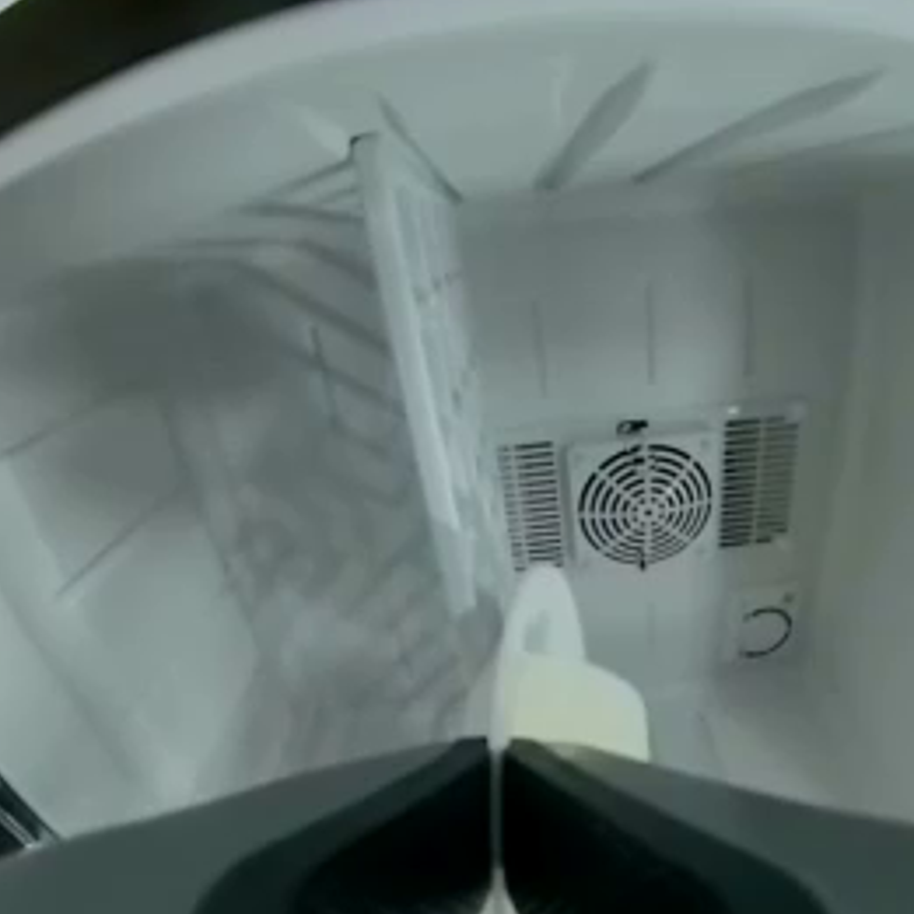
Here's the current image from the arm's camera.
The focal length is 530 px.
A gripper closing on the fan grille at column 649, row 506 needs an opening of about 8.0 centimeters.
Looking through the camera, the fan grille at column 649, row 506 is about 29.9 centimeters away.
